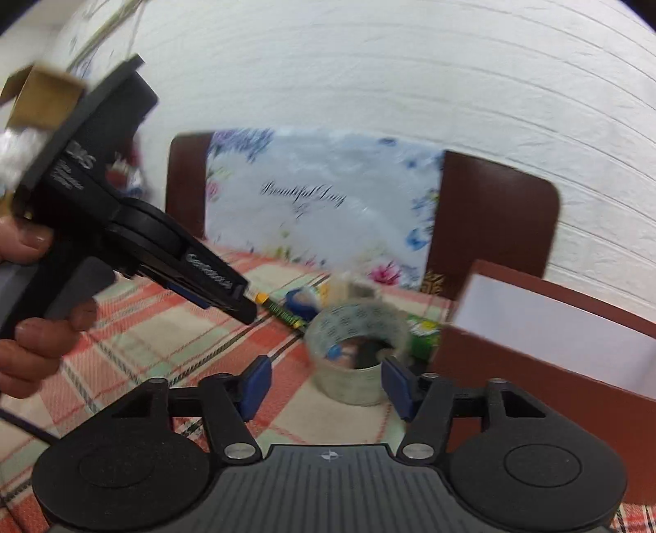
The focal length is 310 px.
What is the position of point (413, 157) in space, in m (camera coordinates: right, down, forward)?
(0.126, -0.205, 0.435)

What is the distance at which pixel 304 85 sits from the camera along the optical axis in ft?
1.57

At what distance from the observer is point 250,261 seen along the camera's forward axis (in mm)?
504

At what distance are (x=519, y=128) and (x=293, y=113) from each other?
40.2cm

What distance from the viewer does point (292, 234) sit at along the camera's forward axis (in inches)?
21.68

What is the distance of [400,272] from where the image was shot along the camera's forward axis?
1.629 ft

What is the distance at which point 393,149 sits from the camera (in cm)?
44.3

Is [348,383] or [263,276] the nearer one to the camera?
[348,383]

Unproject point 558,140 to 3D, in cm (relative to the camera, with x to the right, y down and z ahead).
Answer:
(36.6, -23.8, 34.8)

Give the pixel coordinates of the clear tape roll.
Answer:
[357,349]

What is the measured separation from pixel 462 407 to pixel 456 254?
41.4 cm

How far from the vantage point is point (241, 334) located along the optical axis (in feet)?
1.02

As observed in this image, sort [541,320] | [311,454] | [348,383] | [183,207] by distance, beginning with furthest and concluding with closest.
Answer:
[183,207] → [541,320] → [348,383] → [311,454]

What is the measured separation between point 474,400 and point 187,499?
80mm

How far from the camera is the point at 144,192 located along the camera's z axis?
27.32 inches

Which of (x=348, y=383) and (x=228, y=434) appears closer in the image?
(x=228, y=434)

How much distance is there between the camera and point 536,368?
13.5cm

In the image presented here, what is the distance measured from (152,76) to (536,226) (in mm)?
999
